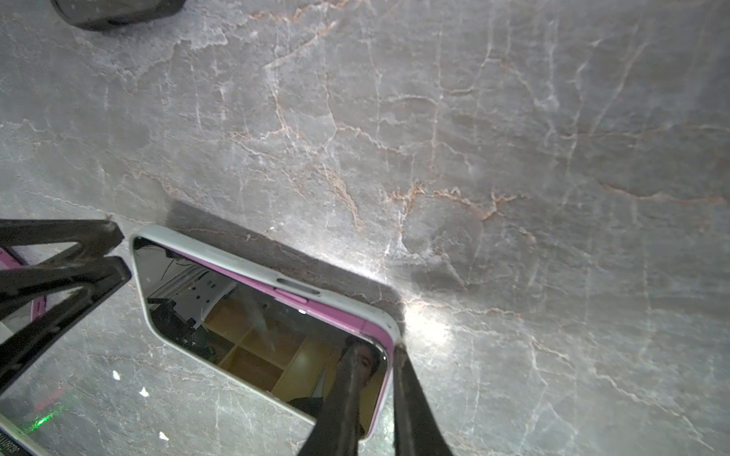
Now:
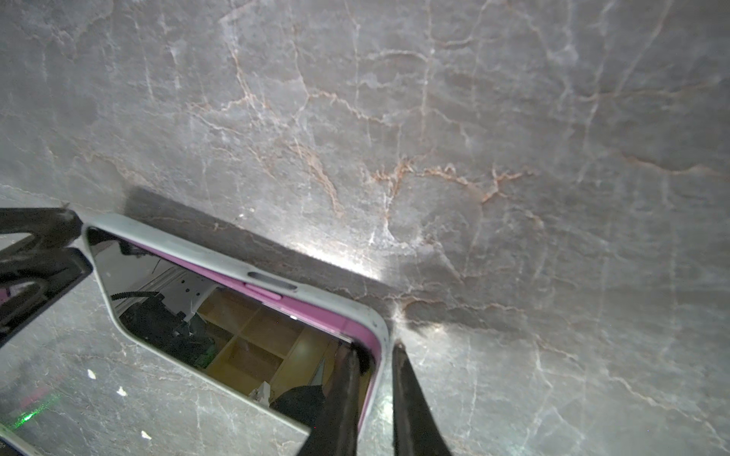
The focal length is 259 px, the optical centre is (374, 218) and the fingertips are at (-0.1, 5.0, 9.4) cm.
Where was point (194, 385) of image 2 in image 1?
[216, 385]
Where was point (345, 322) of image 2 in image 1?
[363, 323]
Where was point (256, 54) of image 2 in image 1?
[293, 94]
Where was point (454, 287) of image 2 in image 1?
[459, 293]
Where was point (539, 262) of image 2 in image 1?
[532, 272]
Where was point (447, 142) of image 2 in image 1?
[453, 169]
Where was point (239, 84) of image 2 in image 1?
[277, 118]
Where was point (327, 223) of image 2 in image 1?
[348, 236]
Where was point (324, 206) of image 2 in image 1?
[346, 221]
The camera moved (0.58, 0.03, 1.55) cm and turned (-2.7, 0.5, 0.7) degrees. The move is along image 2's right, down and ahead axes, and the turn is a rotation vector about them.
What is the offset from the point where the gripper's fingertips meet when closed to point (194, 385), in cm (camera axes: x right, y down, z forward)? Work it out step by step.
Match in image 1: (216, 385)
Lens distortion: small
Corrected for the turn = (216, 385) rotated by (2.7, -0.5, -0.7) degrees = (219, 371)
Parallax in x = 219 - 194 = 25 px
Pixels from centre = 219 - 374 = -155 px
Depth = (focal length * move right - pixels from centre * move ahead) / parallax = (259 * 0.58 - (-155) * 1.55) / 25 = (150.22 - (-240.25)) / 25 = 390.47 / 25 = 15.6 cm
Right of the camera ~ -10.9 cm
Down from the camera ~ 9.4 cm
From the fingertips = (right, down, depth) - fingertips = (-10.9, 9.4, 15.6) - (-0.1, 5.0, 9.4) = (-10.8, 4.4, 6.2) cm
If I closed now, would that point be between the fingertips? no
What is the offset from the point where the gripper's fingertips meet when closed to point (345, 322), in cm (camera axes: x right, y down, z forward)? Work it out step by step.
Match in image 1: (363, 323)
Lens distortion: small
Corrected for the turn = (363, 323) rotated by (2.7, -0.5, -0.7) degrees = (362, 309)
Parallax in x = 362 - 345 = 17 px
Pixels from centre = 362 - 374 = -12 px
Depth = (focal length * move right - pixels from centre * move ahead) / parallax = (259 * 0.58 - (-12) * 1.55) / 17 = (150.22 - (-18.6)) / 17 = 168.82 / 17 = 9.9 cm
Right of the camera ~ -1.1 cm
Down from the camera ~ 3.7 cm
From the fingertips = (right, down, depth) - fingertips = (-1.1, 3.7, 9.9) - (-0.1, 5.0, 9.4) = (-1.0, -1.3, 0.5) cm
If I closed now, would that point be between the fingertips? maybe
